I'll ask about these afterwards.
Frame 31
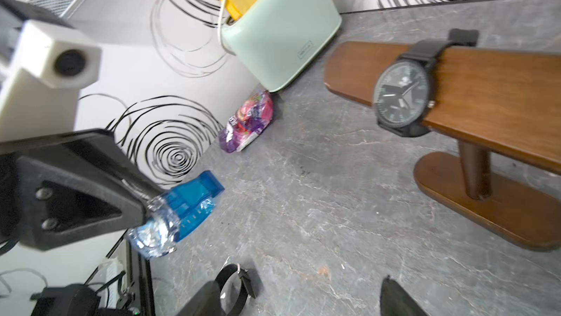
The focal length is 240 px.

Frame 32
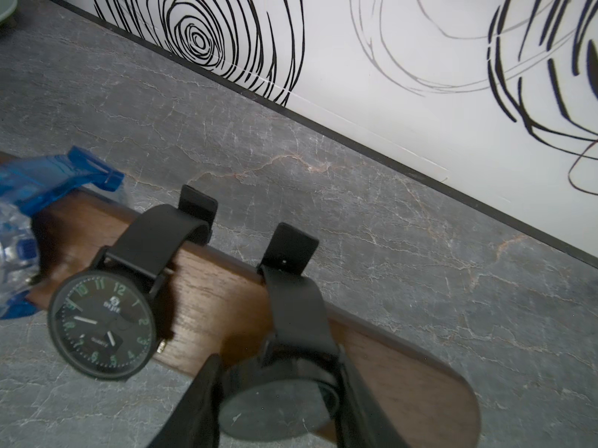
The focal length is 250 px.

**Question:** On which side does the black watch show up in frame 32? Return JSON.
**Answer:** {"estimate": "left"}

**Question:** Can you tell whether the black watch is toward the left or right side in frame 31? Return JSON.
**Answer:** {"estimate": "right"}

